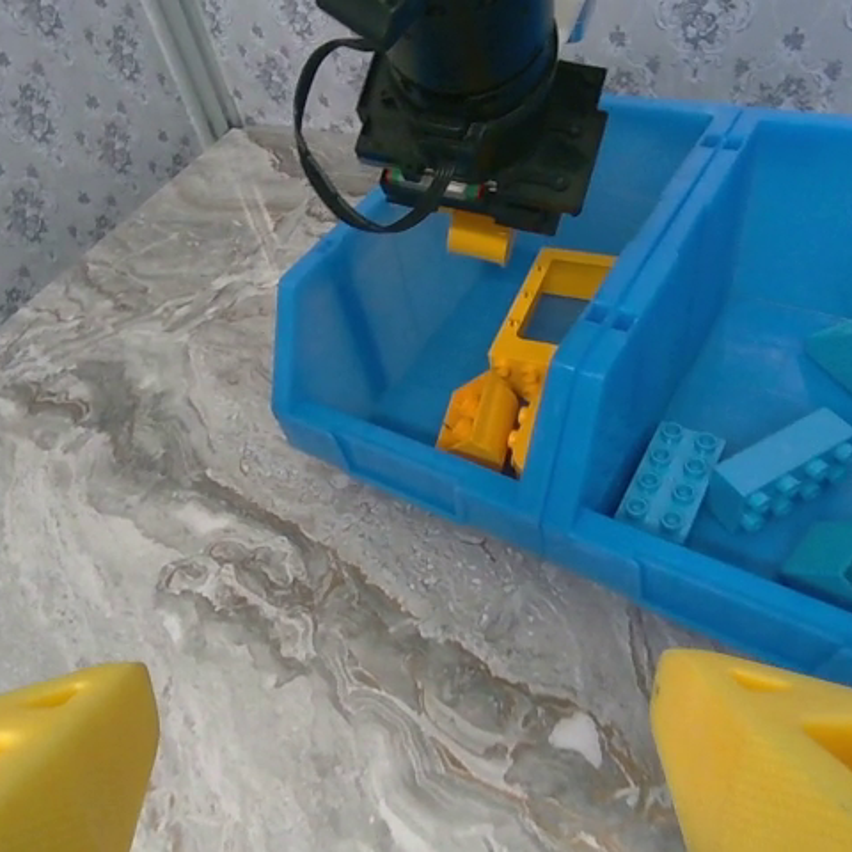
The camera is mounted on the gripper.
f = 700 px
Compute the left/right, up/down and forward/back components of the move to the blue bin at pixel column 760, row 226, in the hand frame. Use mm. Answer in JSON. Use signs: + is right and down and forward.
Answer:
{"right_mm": 198, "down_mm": -12, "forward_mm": 312}
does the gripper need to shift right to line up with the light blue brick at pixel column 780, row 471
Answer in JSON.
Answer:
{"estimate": true}
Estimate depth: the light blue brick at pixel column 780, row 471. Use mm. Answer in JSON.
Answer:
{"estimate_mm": 300}
